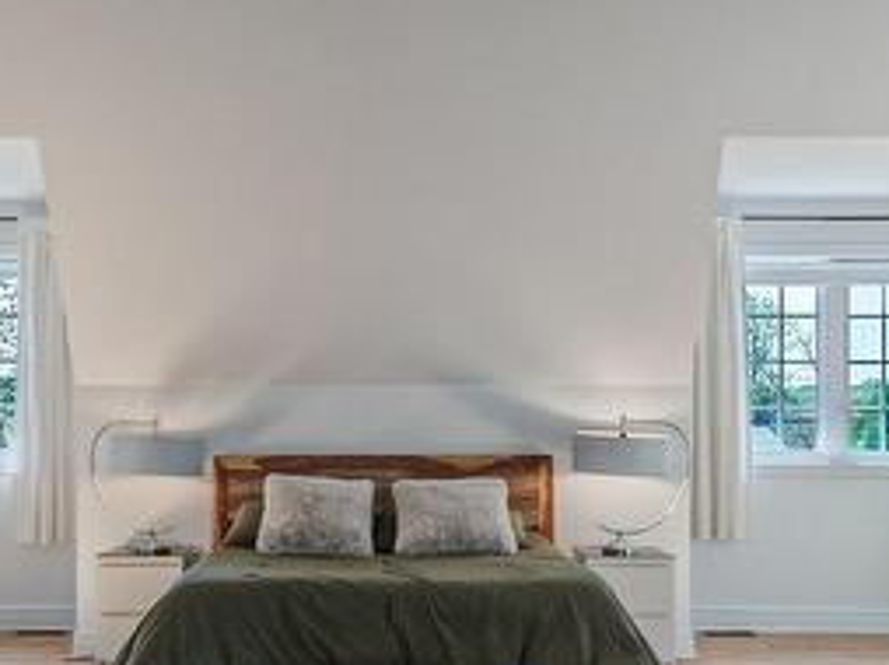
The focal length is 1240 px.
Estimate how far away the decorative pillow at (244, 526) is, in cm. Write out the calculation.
Edge pixels: (254, 495), (243, 549)
Real size ≈ 24.6 cm
Apparent size = √((254 − 243)² + (549 − 495)²) = 55 px
Depth = focal length × real size ÷ apparent size = 1240 × 24.6 ÷ 55 = 554.6 cm
